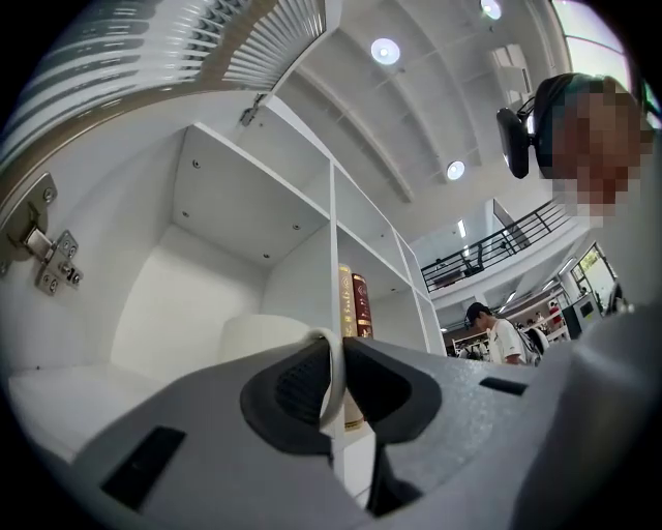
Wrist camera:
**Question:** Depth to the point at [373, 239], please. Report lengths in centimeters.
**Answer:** 72.3 centimeters

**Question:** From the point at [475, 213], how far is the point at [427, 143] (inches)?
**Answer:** 119.3 inches

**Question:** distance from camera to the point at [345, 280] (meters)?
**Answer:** 0.233 meters

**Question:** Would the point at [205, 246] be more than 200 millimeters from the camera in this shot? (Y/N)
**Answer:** Y

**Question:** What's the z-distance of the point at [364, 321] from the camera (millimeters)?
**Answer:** 228 millimeters

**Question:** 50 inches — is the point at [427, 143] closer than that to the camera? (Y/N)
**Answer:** N

